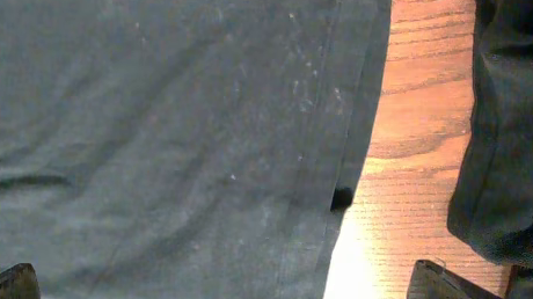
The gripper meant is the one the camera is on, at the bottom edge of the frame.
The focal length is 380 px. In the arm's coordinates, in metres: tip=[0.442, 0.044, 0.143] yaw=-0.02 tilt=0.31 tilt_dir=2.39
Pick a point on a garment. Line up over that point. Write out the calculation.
Garment: at (111, 132)
Spot straight below the gripper: (277, 159)
Offset right in the picture: about -0.115 m
Offset up in the picture: about 0.012 m
Picture right, in the arm's axes = (cos(yaw), sin(yaw)) = (cos(-0.02), sin(-0.02)) = (1.000, -0.020)
Picture up, in the arm's axes = (-sin(yaw), cos(yaw)) = (0.020, 1.000)
Move = offset right * picture right + offset up * picture up = -0.115 * (1.000, -0.020) + 0.012 * (0.020, 1.000) = (-0.115, 0.014) m
New position = tip + move = (0.442, 0.044) + (-0.115, 0.014) = (0.327, 0.058) m
Length of the move = sqrt((-0.115)^2 + 0.014^2) = 0.116 m
Lined up before moving (within 0.02 m)? 0.116 >= 0.02, so no
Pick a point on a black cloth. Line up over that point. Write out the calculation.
Black cloth: at (523, 197)
Spot straight below the gripper: (277, 159)
Offset right in the picture: about 0.127 m
Offset up in the picture: about -0.006 m
Picture right, in the arm's axes = (cos(yaw), sin(yaw)) = (cos(-0.02), sin(-0.02)) = (1.000, -0.020)
Picture up, in the arm's axes = (-sin(yaw), cos(yaw)) = (0.020, 1.000)
Move = offset right * picture right + offset up * picture up = 0.127 * (1.000, -0.020) + (-0.006) * (0.020, 1.000) = (0.127, -0.009) m
New position = tip + move = (0.442, 0.044) + (0.127, -0.009) = (0.569, 0.035) m
Length of the move = sqrt(0.127^2 + (-0.009)^2) = 0.127 m
Lined up before moving (within 0.02 m)? 0.127 >= 0.02, so no
